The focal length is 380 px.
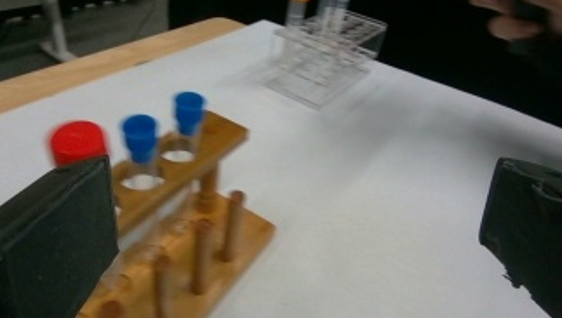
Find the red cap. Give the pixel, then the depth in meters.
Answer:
[80,141], 0.136 meters

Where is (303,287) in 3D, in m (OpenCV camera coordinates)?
(0.015, 0.087, 0.257)

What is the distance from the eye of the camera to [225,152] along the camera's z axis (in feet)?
0.749

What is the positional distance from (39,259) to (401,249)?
0.280 meters

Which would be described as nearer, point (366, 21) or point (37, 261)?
point (37, 261)

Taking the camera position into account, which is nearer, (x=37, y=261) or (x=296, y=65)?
(x=37, y=261)

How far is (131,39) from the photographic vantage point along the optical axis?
6.438 feet

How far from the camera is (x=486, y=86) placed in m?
0.786

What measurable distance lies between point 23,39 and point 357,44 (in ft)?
6.356

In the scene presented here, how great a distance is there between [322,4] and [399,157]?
0.727 ft

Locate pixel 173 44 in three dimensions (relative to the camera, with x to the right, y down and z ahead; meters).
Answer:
(-0.169, -0.180, 0.579)

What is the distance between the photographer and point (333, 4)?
515 millimetres

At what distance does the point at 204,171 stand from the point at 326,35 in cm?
30.5

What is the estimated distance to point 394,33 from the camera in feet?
3.020

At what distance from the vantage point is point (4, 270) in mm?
52

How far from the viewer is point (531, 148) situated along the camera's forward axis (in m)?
0.462

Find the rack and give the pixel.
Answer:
(192, 244)

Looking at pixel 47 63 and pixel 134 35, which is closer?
pixel 47 63

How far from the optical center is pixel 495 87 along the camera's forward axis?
30.54 inches
